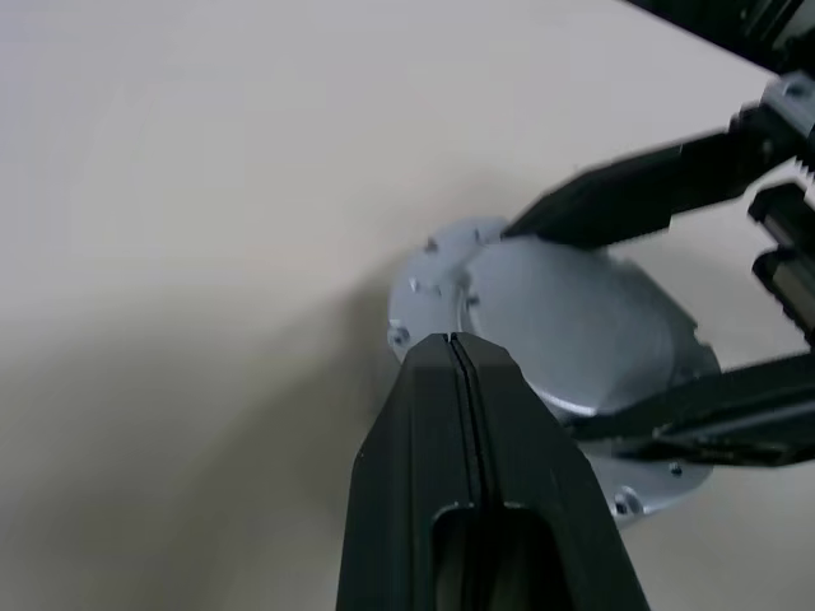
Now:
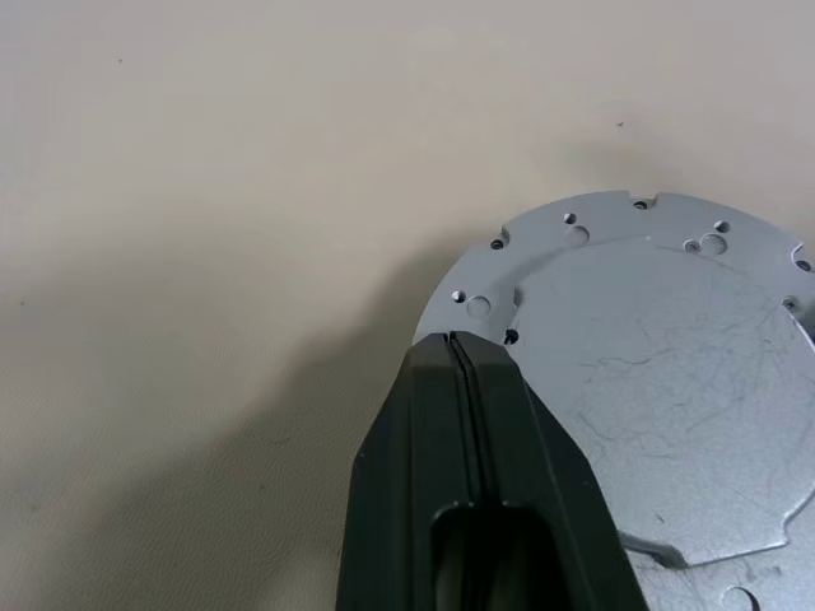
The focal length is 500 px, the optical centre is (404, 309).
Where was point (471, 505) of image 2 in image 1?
on the gripper
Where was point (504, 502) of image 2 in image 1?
on the gripper
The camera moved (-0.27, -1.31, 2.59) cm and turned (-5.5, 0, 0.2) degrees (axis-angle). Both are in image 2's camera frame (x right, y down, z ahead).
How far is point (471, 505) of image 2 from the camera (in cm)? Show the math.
Same point in image 1: it moves with the camera, so can't triangulate
Depth ≈ 5.6 cm
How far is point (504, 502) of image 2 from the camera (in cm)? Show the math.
Same point in image 1: it moves with the camera, so can't triangulate
Depth ≈ 5.6 cm
